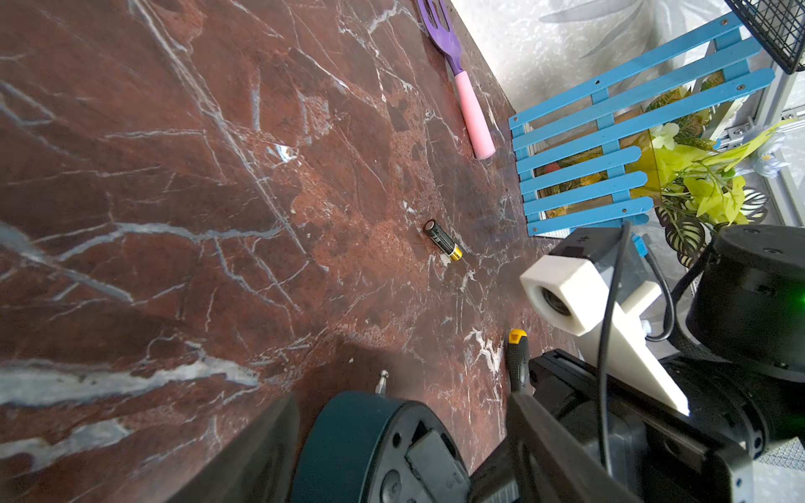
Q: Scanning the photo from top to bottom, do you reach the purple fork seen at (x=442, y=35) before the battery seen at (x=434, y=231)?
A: Yes
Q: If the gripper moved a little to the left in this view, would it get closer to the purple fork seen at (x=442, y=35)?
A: No
